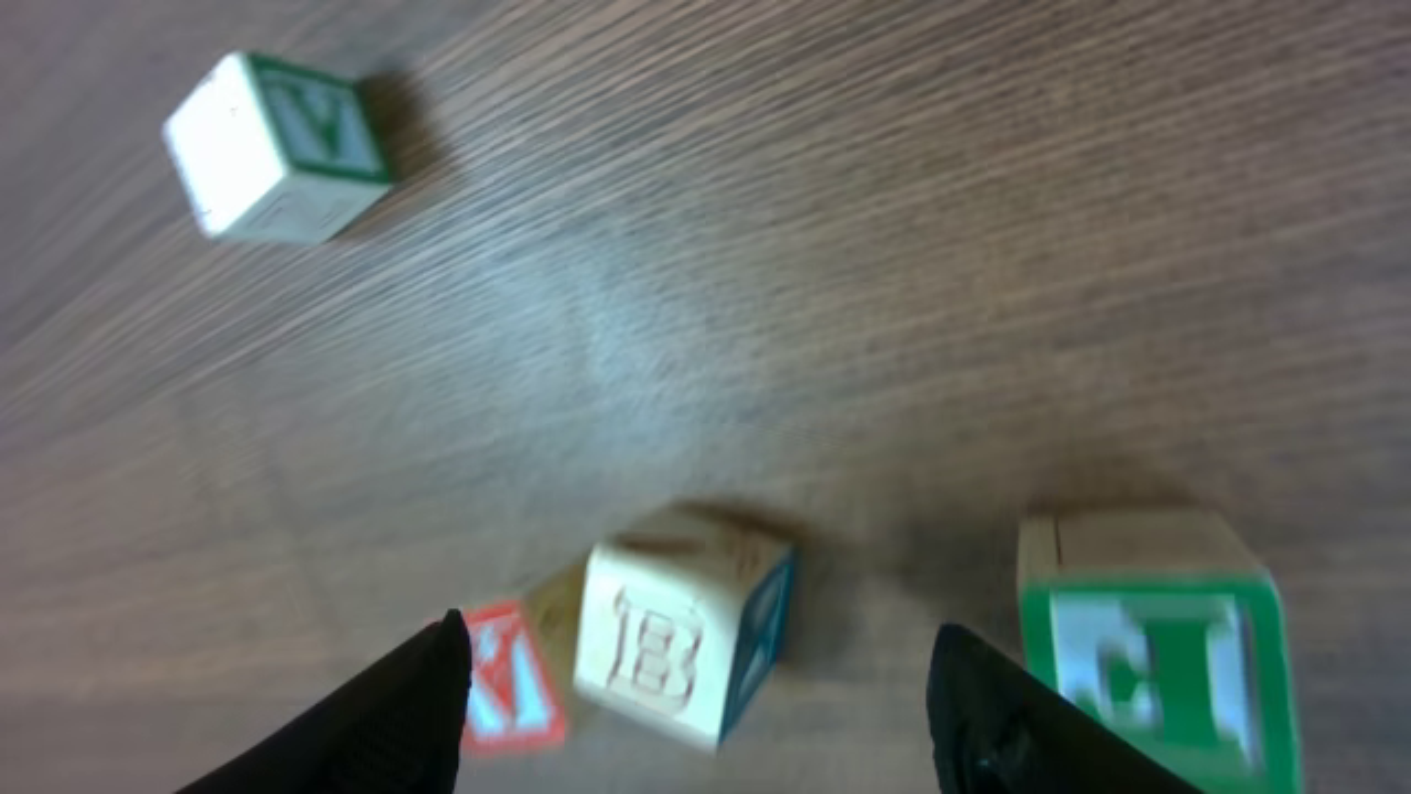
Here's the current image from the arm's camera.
Question: In a frame centered on the red-lettered block at [521, 706] with image x pointing right, is the x coordinate of the small pale wooden cube at [272, 144] negative or positive?
(A) negative
(B) positive
Answer: A

Question: Suppose the image is cut down the middle and the two halves trade places. Would the small pale wooden cube at [272, 144] then sit in the right-hand half?
(A) yes
(B) no
Answer: A

